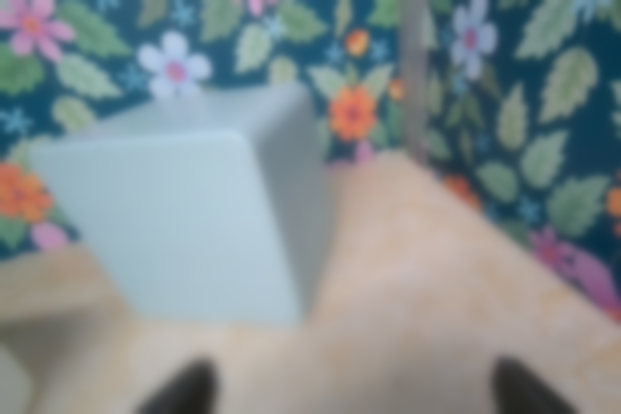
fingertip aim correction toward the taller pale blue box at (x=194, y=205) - Left 0.10 metres / up 0.00 metres
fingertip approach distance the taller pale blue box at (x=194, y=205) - 0.12 metres
